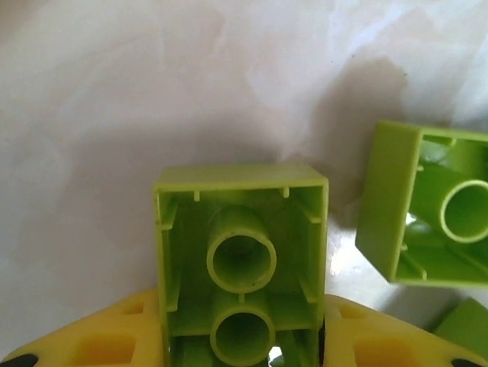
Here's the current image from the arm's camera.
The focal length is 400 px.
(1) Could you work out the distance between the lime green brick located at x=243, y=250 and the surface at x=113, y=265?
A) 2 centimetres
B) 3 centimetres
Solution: B)
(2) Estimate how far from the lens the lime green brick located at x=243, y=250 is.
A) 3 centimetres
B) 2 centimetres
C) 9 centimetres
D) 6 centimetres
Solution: C)
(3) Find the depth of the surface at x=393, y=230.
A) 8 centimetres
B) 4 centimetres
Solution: A)
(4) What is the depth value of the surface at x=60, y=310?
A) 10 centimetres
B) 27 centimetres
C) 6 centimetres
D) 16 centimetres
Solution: A)
